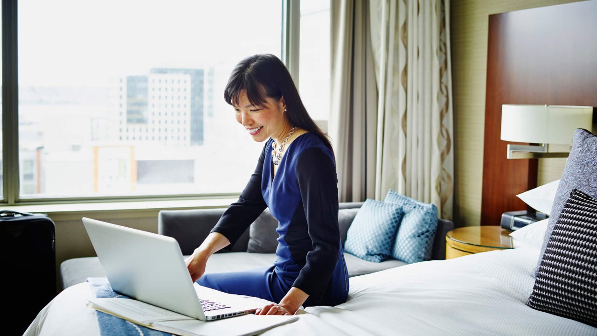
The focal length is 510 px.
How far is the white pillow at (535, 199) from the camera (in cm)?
232.0
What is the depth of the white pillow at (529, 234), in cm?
210.5
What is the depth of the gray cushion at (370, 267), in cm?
292.0
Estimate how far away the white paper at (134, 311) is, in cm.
123.9
